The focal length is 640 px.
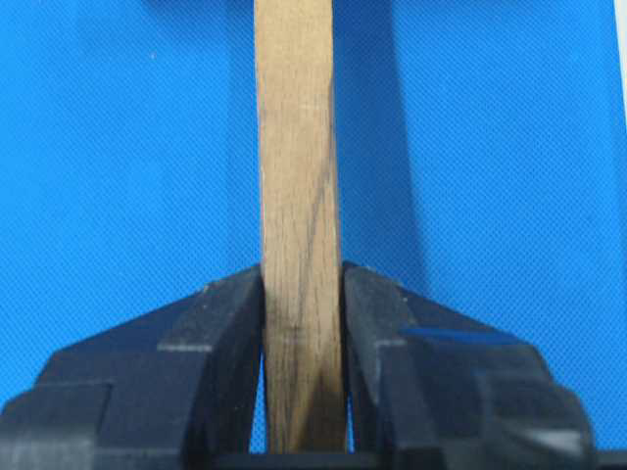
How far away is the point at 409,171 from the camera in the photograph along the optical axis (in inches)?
7.91

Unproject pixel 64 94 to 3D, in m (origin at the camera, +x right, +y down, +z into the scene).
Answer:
(-0.080, -0.049, 0.208)

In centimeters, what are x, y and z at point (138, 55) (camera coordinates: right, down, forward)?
(-5.6, -6.3, 21.1)

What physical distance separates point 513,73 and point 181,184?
0.11 metres

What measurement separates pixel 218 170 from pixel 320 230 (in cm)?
7.6

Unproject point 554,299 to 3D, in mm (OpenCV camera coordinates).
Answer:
(75, 17, 194)

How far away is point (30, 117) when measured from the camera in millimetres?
207

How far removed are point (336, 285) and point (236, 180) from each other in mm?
79

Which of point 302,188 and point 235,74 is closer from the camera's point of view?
point 302,188

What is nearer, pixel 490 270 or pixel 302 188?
pixel 302 188

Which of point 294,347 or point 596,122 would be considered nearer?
point 294,347

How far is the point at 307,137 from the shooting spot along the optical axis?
140mm

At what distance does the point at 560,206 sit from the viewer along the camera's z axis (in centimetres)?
19.9

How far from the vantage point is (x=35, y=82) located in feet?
0.69

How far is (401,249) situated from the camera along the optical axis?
19.7 cm

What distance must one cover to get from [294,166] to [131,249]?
7.9 cm

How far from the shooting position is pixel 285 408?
13.5 cm

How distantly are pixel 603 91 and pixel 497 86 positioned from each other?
0.03m

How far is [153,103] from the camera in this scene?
8.17 inches

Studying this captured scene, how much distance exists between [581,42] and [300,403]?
0.15 meters

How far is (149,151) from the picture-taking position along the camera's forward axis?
0.670 ft
